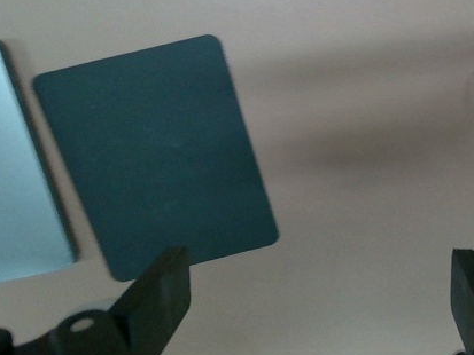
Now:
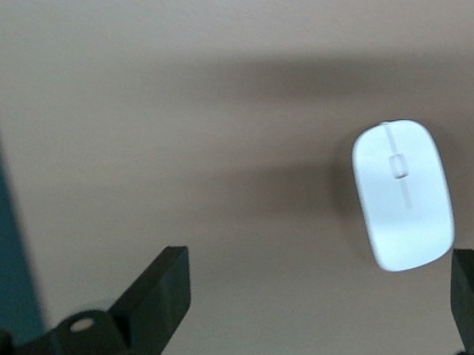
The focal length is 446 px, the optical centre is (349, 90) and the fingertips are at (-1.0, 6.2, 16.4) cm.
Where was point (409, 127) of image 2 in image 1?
out of view
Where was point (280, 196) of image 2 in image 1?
[424, 126]
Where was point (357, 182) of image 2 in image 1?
out of view
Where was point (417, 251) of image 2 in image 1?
out of view
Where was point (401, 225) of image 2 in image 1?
out of view
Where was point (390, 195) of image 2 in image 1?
out of view
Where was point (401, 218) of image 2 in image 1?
out of view
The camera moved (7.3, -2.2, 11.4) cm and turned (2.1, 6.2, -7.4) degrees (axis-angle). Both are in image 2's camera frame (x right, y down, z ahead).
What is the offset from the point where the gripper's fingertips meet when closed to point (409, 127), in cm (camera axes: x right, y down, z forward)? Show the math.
In image 1: out of view, so can't triangulate
Depth ≈ 30.2 cm
Right of the camera = (x − centre x) × depth ÷ focal length = (409 − 349) × 30.2 ÷ 446 = 4.1 cm
Down from the camera = (y − centre y) × depth ÷ focal length = (127 − 90) × 30.2 ÷ 446 = 2.5 cm
Offset = (right, down, depth) − fingertips = (4.1, 2.5, 30.2) − (-1.0, 6.2, 16.4) = (5.1, -3.7, 13.8) cm
Between the fingers? no
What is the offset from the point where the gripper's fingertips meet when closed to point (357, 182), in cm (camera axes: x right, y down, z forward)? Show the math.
In image 1: out of view, so can't triangulate
Depth ≈ 29.8 cm
Right of the camera = (x − centre x) × depth ÷ focal length = (357 − 349) × 29.8 ÷ 446 = 0.5 cm
Down from the camera = (y − centre y) × depth ÷ focal length = (182 − 90) × 29.8 ÷ 446 = 6.1 cm
Offset = (right, down, depth) − fingertips = (0.5, 6.1, 29.8) − (-1.0, 6.2, 16.4) = (1.5, -0.1, 13.4) cm
Between the fingers? no
